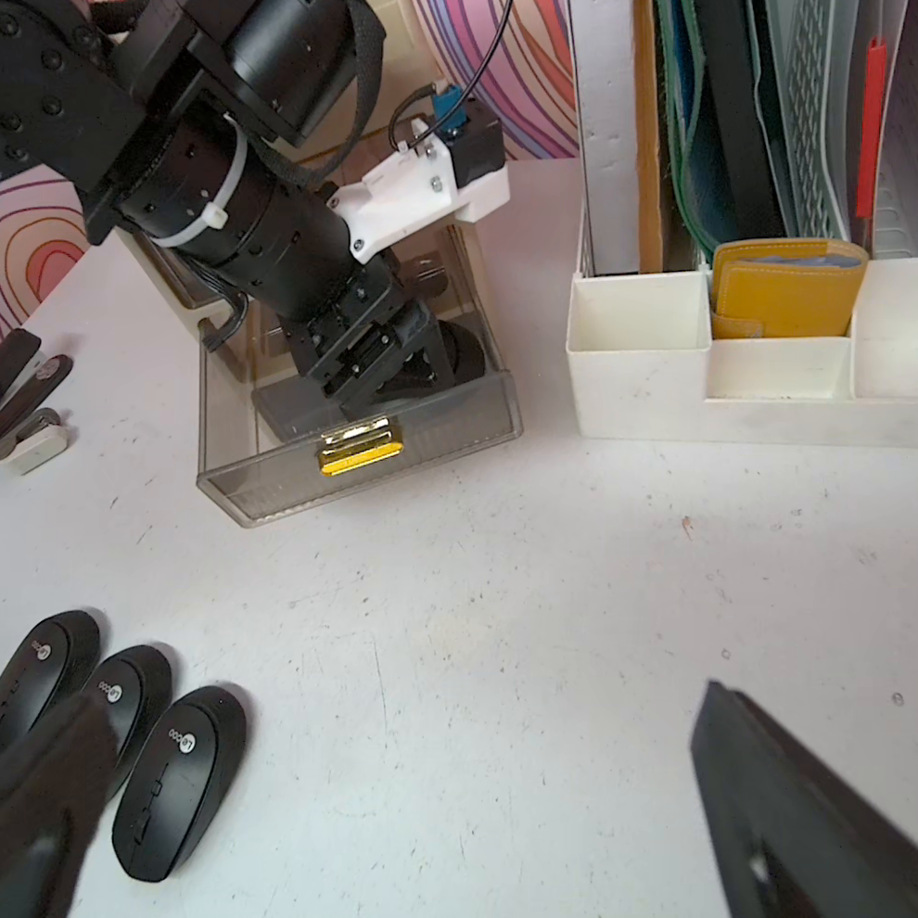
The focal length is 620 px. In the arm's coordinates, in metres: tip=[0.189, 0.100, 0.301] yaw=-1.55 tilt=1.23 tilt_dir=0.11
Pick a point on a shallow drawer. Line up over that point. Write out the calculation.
Shallow drawer: at (268, 491)
Spot straight below the gripper: (574, 915)
Error right in the image ≈ -0.150 m
Error up in the image ≈ 0.189 m
Image right, in the arm's axes = (cos(yaw), sin(yaw)) = (cos(-1.55), sin(-1.55)) = (0.021, -1.000)
Image up, in the arm's axes = (-sin(yaw), cos(yaw)) = (1.000, 0.021)
Move = error right * image right + error up * image up = -0.150 * (0.021, -1.000) + 0.189 * (1.000, 0.021) = (0.186, 0.154) m
Goal = tip + move = (0.189, 0.100) + (0.186, 0.154) = (0.375, 0.254) m
Distance to move = sqrt(0.186^2 + 0.154^2) = 0.241 m
Already lined up (within 0.02 m)? 0.241 >= 0.02, so no
